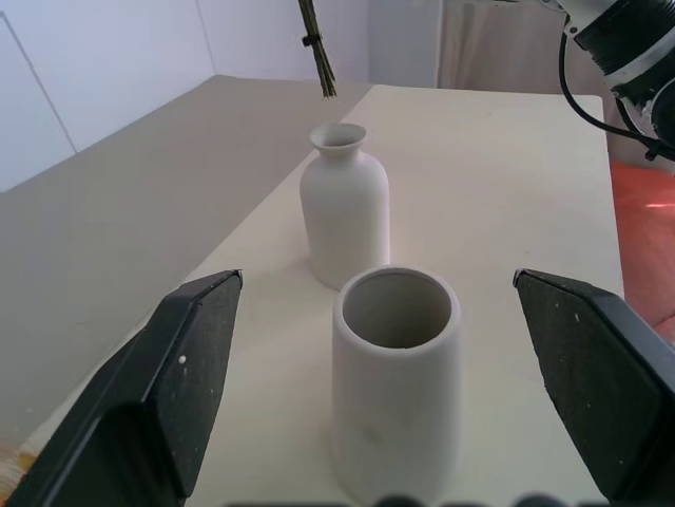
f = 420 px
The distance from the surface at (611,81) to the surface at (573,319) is 32.9cm.
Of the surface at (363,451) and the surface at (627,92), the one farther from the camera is the surface at (627,92).
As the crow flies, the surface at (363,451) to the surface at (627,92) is 32.4cm.
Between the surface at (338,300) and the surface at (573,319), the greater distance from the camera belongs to the surface at (338,300).
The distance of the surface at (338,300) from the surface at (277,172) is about 40.6cm.
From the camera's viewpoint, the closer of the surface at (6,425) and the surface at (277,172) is the surface at (6,425).
